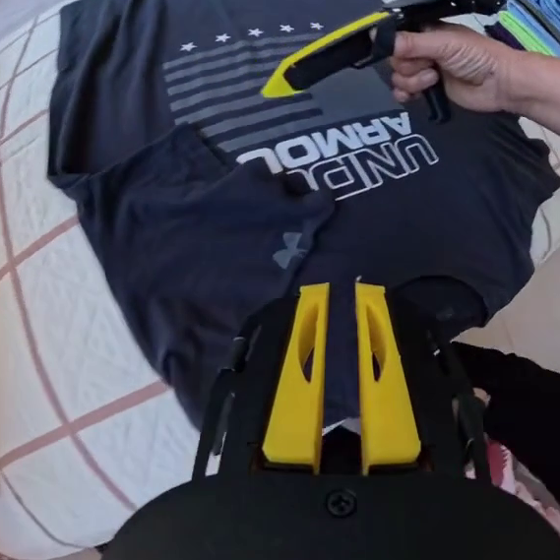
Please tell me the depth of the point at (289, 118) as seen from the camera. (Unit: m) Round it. 0.34 meters
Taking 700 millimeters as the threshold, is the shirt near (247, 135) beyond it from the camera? No
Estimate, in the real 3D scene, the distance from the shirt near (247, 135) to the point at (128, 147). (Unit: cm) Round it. 16 centimeters
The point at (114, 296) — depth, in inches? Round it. 11 inches
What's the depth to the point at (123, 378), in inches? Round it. 11 inches
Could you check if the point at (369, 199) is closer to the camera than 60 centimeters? Yes
